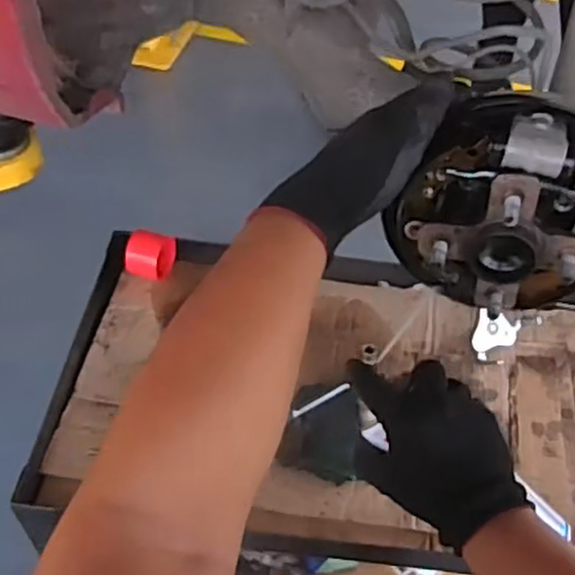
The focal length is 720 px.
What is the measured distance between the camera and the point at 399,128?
0.496m

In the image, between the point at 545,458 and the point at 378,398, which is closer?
the point at 378,398

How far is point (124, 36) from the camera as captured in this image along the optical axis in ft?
2.341

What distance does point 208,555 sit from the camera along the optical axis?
0.342 metres

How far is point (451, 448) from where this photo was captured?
50.2 cm

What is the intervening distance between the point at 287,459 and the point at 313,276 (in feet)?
1.451

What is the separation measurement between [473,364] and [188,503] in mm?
715

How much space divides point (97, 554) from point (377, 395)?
28.3 centimetres

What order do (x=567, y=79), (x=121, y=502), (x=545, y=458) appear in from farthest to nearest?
(x=545, y=458) → (x=567, y=79) → (x=121, y=502)

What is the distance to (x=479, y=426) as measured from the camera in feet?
1.690

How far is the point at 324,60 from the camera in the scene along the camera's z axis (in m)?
0.717

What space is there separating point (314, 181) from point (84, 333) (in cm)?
59.6

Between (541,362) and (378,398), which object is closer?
(378,398)

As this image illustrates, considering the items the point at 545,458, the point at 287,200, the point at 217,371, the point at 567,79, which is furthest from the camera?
the point at 545,458

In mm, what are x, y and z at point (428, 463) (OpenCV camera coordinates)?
(105, 131, 513)

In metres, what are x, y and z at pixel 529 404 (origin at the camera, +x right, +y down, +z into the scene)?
(0.326, 0.159, 0.938)

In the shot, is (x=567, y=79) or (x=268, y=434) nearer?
(x=268, y=434)

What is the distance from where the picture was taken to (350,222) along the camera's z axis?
1.608ft

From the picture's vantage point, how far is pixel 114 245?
105.8 centimetres

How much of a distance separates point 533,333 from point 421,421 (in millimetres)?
560

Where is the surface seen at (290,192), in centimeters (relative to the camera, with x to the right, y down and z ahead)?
(0.3, -6.1, 49.9)

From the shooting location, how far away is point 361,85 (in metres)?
0.692

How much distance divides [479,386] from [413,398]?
18.25 inches
